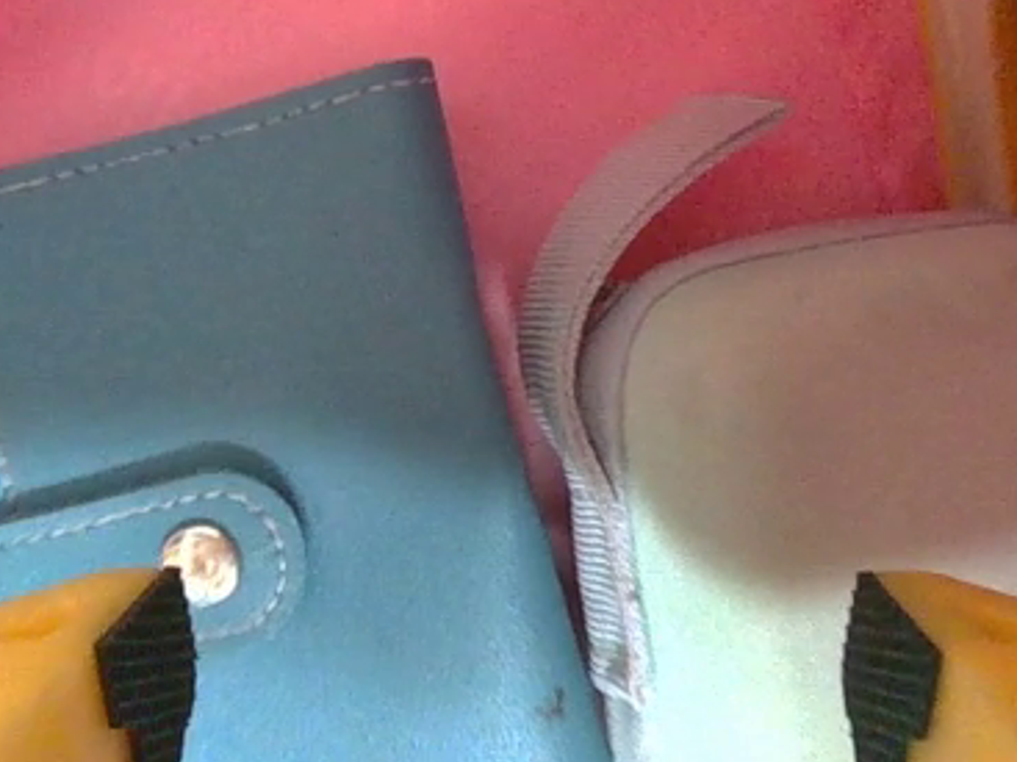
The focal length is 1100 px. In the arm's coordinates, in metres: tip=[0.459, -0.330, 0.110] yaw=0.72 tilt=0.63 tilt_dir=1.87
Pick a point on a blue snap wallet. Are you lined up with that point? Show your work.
Blue snap wallet: at (264, 441)
Where the gripper would land if lowered vertically: (407, 529)
Error right in the image ≈ -0.018 m
Error up in the image ≈ 0.012 m
Image right, in the arm's axes = (cos(yaw), sin(yaw)) = (cos(0.72), sin(0.72)) = (0.752, 0.659)
Image up, in the arm's axes = (-sin(yaw), cos(yaw)) = (-0.659, 0.752)
Move = error right * image right + error up * image up = -0.018 * (0.752, 0.659) + 0.012 * (-0.659, 0.752) = (-0.021, -0.003) m
Goal = tip + move = (0.459, -0.330) + (-0.021, -0.003) = (0.438, -0.333) m
Length of the move = sqrt((-0.021)^2 + (-0.003)^2) = 0.021 m
Lined up (within 0.02 m)? 0.021 >= 0.02, so no
